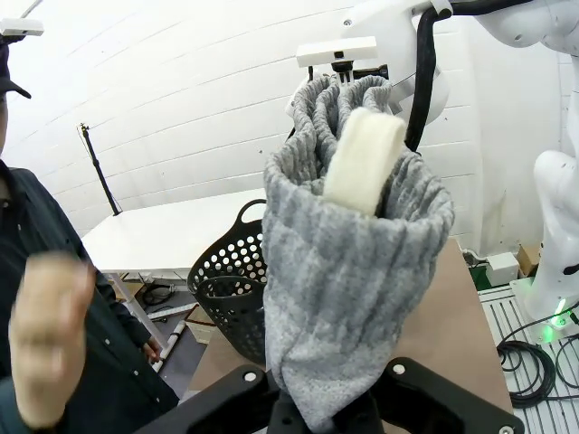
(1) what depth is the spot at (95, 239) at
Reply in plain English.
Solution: I'd estimate 1.41m.
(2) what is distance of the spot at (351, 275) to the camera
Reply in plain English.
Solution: 0.07m or so.
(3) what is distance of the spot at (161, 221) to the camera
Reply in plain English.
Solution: Its depth is about 1.37m.
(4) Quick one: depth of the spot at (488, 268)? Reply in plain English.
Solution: Somewhere near 1.44m.
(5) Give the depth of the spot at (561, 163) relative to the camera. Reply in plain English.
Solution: That's 0.49m.
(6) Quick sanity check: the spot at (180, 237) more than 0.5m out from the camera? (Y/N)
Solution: Y
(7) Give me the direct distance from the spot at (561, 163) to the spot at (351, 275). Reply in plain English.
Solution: My estimate is 0.69m.
